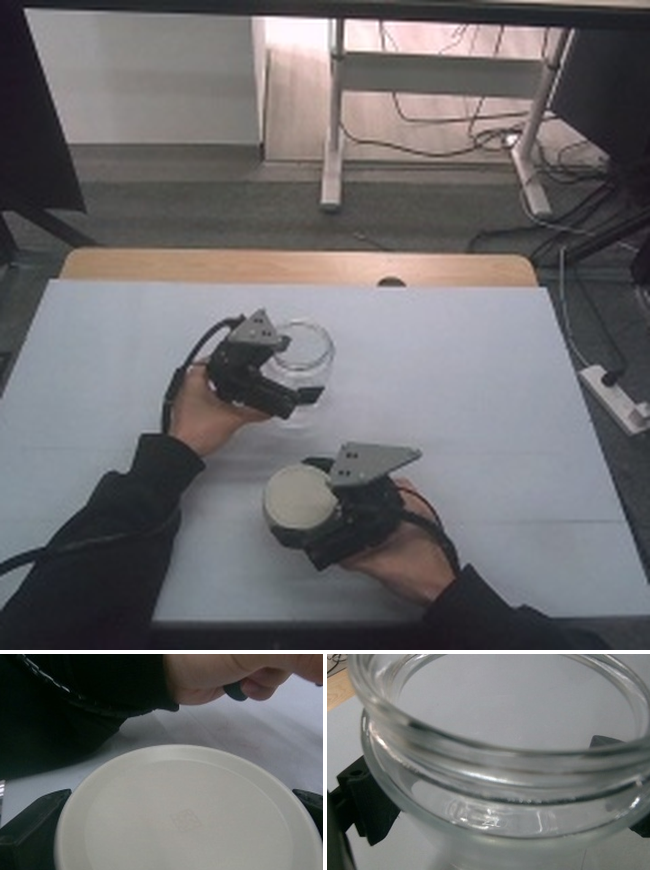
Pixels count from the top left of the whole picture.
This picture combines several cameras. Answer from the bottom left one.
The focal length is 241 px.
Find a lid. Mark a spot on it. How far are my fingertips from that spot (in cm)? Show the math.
Where the fingertips would meet: pixel (176, 801), depth: about 11.2 cm
Lid: pixel (189, 837), depth: about 7.0 cm
Ahead = object depth - fingertip depth = 7.0 - 11.2 = -4.2 cm
Right of the fingertips: about 0.0 cm
Down from the fingertips: about 0.8 cm
Straight-line distance = sqrt(ahead^2 + right^2 + down^2) = sqrt((-4.2)^2 + 0.0^2 + 0.8^2) = 4.3 cm
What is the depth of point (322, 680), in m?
0.118
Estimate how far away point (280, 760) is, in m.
0.204
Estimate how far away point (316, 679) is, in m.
0.119
